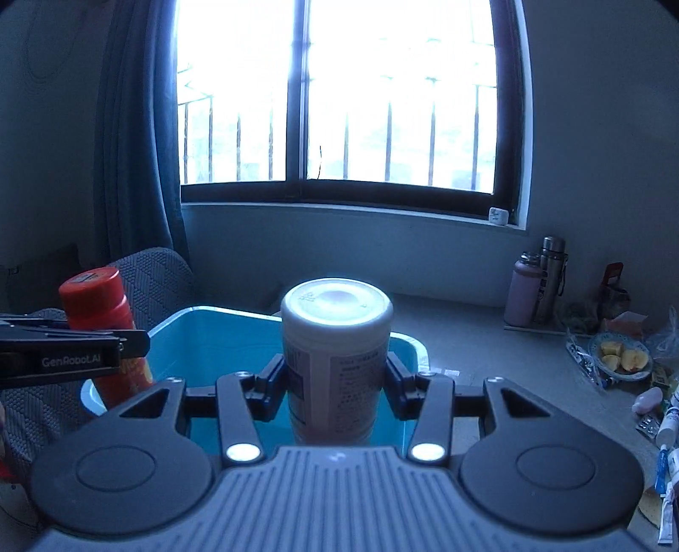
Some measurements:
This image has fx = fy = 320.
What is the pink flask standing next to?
The pink flask is standing next to a dark metallic flask on the table.
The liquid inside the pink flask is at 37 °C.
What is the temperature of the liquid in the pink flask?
The liquid in the pink flask is at 37 °C.
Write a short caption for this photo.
A gripper holds a white-lidded container in front of a blue bin in a dim room with a bright window.
how far away is the point at column 552, row 276 from the pink flask at column 520, row 297
Answer in a sentence.
As the crow flies, the pink flask at column 520, row 297 to the point at column 552, row 276 is 11.5 centimeters.
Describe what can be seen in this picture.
A gripper's jaws hold a white container near a bright blue bin, with another gripper holding a red-capped container on the left, a window behind, and a table with flasks and a bowl of food on the right.
